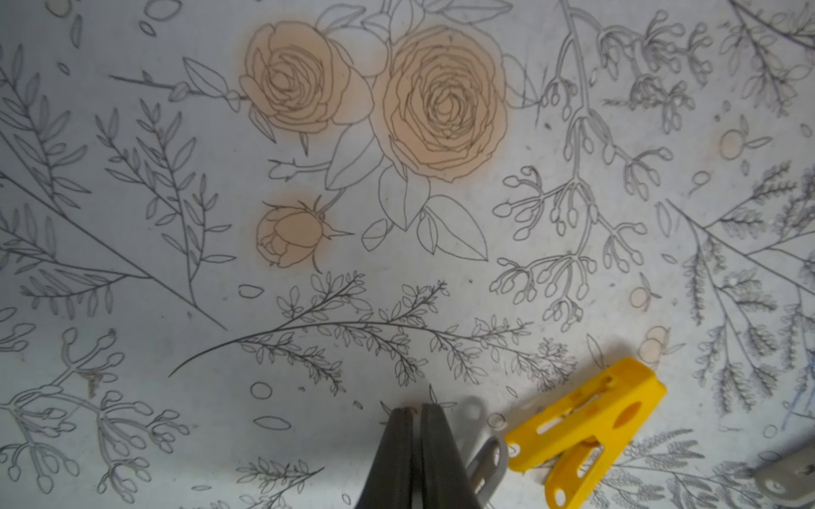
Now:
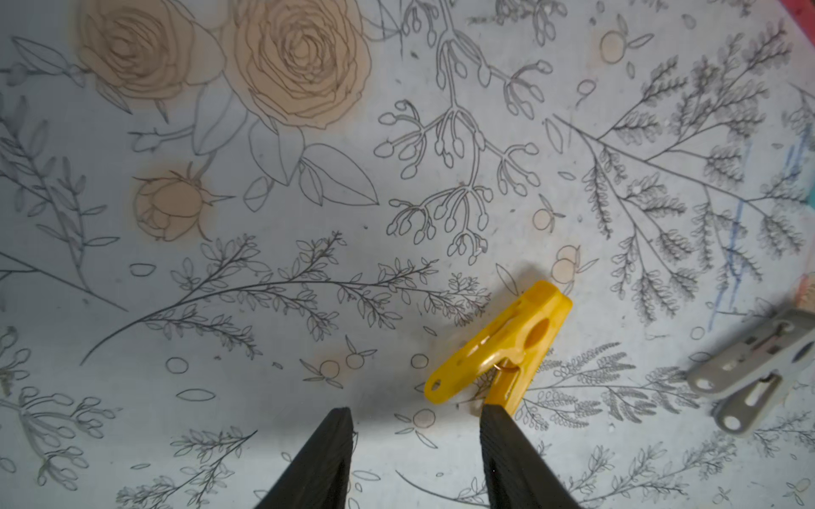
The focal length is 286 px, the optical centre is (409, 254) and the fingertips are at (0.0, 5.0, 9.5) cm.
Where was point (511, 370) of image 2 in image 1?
[589, 445]
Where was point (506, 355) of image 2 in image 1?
[594, 433]
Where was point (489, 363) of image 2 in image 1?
[575, 439]
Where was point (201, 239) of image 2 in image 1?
[313, 270]
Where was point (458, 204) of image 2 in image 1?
[562, 271]
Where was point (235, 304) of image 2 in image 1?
[330, 338]
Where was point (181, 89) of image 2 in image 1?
[326, 126]
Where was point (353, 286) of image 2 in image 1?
[447, 337]
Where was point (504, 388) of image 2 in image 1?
[577, 462]
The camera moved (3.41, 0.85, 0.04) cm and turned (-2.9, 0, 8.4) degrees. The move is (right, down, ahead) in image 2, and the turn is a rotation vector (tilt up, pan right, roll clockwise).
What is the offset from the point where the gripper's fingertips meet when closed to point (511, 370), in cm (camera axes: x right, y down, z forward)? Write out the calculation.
Match in image 1: (589, 445)
Lens distortion: small
With the camera's turn undone = (589, 445) rotated by (2.9, 0, -8.4) degrees = (608, 398)
Disparity in x = 608 − 511 = 97 px
Pixels from centre = 608 − 409 = 199 px
Depth = (focal length × move right − pixels from centre × move ahead) ÷ disparity = (286 × 3.41 − 199 × 0.04) ÷ 97 = (975.26 − 7.96) ÷ 97 = 967.3 ÷ 97 = 10.0 cm
Right of the camera ≈ 3.5 cm
Down from the camera ≈ 3.8 cm
From the fingertips = (right, down, depth) − fingertips = (3.5, 3.8, 10.0) − (0.0, 5.0, 9.5) = (3.5, -1.2, 0.5) cm
Between the fingers? maybe
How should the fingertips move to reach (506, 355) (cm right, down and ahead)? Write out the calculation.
Match in image 1: (594, 433)
Lens distortion: small
With the camera's turn undone = (594, 433) rotated by (2.9, 0, -8.4) degrees = (611, 386)
Disparity in x = 611 − 506 = 105 px
Pixels from centre = 611 − 409 = 202 px
Depth = (focal length × move right − pixels from centre × move ahead) ÷ disparity = (286 × 3.41 − 202 × 0.04) ÷ 105 = (975.26 − 8.08) ÷ 105 = 967.18 ÷ 105 = 9.2 cm
Right of the camera ≈ 3.1 cm
Down from the camera ≈ 3.0 cm
From the fingertips = (right, down, depth) − fingertips = (3.1, 3.0, 9.2) − (0.0, 5.0, 9.5) = (3.1, -2.0, -0.3) cm
Between the fingers? no
